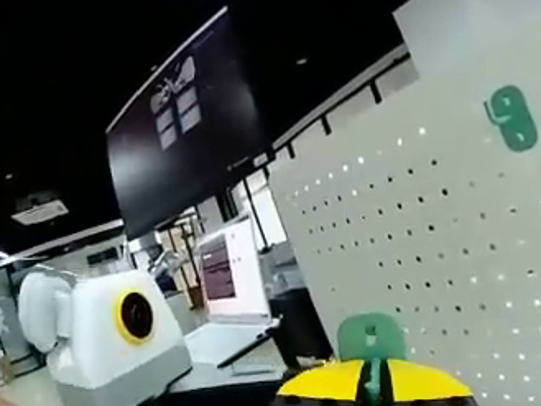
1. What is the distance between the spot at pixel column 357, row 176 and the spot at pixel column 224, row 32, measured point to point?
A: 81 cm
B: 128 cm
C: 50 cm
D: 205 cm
C
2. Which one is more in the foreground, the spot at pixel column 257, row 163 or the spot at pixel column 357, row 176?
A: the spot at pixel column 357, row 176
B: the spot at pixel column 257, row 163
A
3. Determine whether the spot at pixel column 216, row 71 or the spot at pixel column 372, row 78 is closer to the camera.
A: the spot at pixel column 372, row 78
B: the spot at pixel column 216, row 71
B
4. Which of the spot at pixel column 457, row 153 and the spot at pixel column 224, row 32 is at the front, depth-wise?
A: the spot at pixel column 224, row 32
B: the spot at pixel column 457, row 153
B
